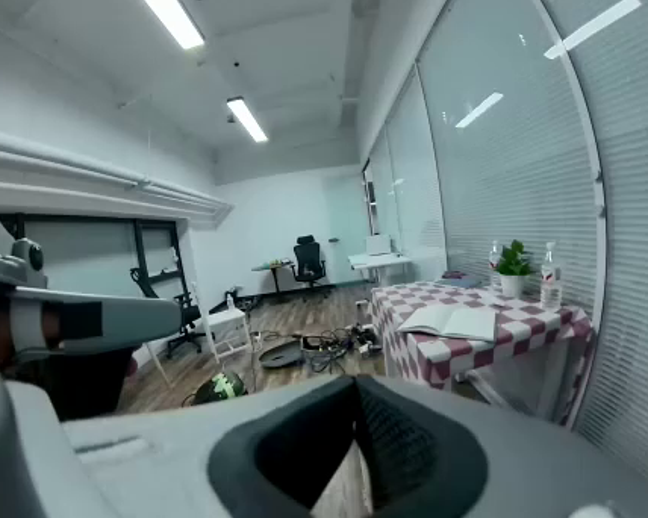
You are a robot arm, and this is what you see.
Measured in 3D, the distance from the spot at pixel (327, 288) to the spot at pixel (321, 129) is 3.3 m.
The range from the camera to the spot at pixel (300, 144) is 4.5 m.
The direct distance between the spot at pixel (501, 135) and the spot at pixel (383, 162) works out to 2.2 m.
